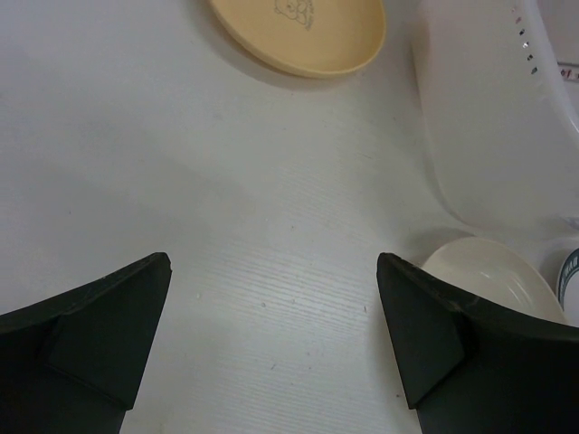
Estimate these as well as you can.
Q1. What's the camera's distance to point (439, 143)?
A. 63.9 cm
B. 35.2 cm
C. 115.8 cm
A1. B

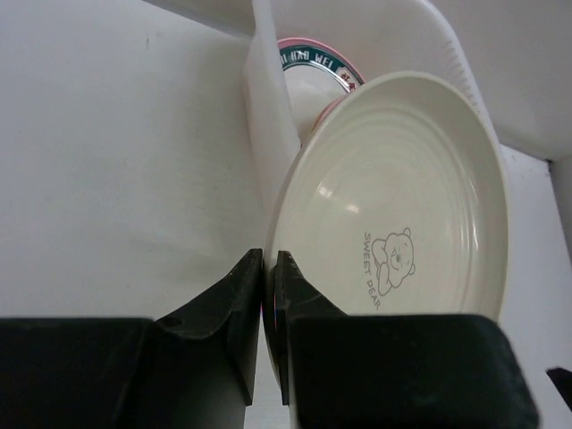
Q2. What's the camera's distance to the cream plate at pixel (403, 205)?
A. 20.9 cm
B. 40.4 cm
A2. A

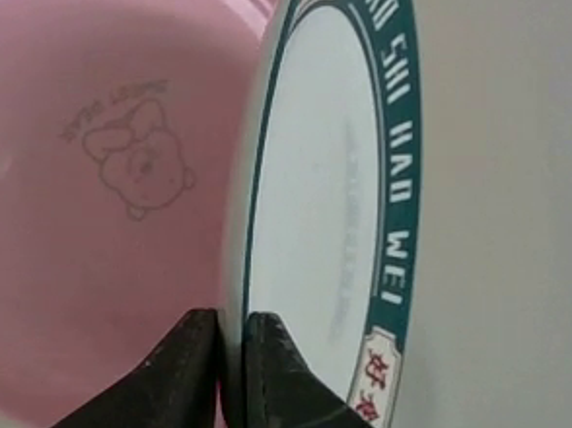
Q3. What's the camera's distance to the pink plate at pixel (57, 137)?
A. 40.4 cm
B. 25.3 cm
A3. B

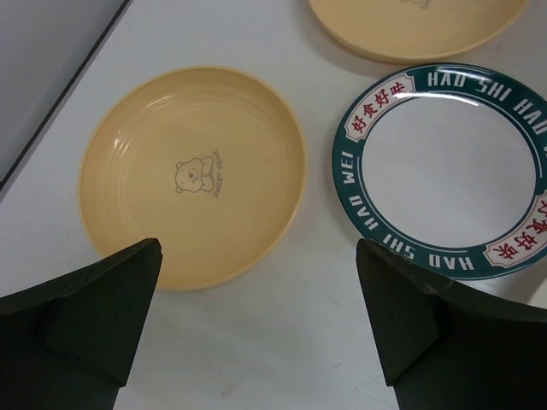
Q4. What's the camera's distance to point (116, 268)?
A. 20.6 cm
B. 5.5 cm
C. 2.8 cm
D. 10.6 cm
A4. D

